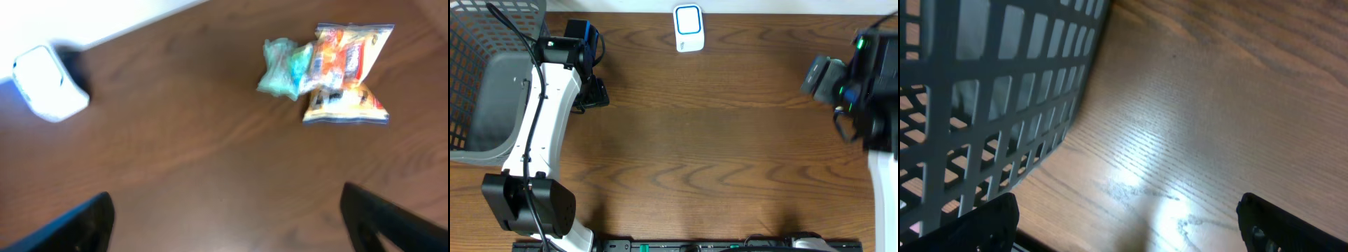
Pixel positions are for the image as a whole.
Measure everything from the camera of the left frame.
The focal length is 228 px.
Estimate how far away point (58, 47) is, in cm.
50.1
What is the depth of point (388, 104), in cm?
44.1
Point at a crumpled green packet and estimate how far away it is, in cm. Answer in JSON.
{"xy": [283, 66], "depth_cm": 44.6}
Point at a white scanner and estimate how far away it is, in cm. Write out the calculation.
Position in the image: (47, 83)
Edge pixels: (26, 101), (66, 70)
Size in pixels = √((66 − 26)² + (101 − 70)²) = 51 px
Real size ≈ 9.9 cm
Distance from the camera = focal length × real size ÷ size in pixels = 228 × 9.9 ÷ 51 = 44.3 cm
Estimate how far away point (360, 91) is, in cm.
38.4
